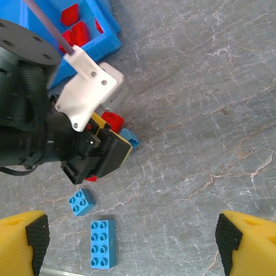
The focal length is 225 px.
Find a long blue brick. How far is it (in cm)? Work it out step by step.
Position in the image: (102, 244)
Edge pixels: (90, 244), (115, 244)
Apparent size = 115 − 90 = 25 px
True size ≈ 3.6 cm
Distance from the camera = focal length × true size / apparent size = 225 × 3.6 / 25 = 32.4 cm
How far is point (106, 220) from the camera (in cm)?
33.0
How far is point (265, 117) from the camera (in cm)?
28.6
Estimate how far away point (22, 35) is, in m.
0.17
